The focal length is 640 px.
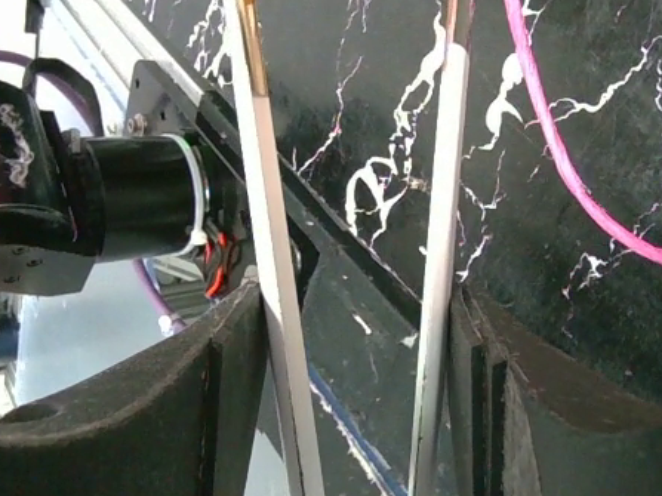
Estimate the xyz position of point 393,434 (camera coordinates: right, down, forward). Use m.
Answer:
(0.025, 0.074, 0.258)

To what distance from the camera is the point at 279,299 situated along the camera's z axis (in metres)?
0.134

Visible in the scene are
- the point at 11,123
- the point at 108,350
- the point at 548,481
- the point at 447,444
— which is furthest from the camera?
the point at 108,350

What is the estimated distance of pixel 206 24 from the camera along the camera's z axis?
13.14 inches

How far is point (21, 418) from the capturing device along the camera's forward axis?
0.074 m

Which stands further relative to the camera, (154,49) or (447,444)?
(154,49)

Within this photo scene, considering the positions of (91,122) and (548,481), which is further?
(91,122)

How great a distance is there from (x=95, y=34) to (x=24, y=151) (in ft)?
0.762

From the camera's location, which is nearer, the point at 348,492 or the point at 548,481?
the point at 548,481

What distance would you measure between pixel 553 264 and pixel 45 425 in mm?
151

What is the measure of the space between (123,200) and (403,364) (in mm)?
149

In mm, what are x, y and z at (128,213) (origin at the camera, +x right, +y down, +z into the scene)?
(-92, -16, 305)

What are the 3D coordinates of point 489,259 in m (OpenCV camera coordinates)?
(0.052, 0.004, 0.205)

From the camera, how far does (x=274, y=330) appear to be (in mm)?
133

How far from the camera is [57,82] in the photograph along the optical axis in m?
0.367

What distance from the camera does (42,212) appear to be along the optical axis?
264 millimetres

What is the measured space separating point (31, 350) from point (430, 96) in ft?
2.061

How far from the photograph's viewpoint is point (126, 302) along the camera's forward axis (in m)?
0.473

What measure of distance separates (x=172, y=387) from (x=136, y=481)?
0.71 inches

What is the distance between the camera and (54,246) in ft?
0.892

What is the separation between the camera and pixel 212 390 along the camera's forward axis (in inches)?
3.99

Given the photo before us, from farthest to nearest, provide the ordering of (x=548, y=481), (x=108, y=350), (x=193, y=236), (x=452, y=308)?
(x=108, y=350), (x=193, y=236), (x=452, y=308), (x=548, y=481)

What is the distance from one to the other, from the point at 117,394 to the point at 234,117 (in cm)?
25.7
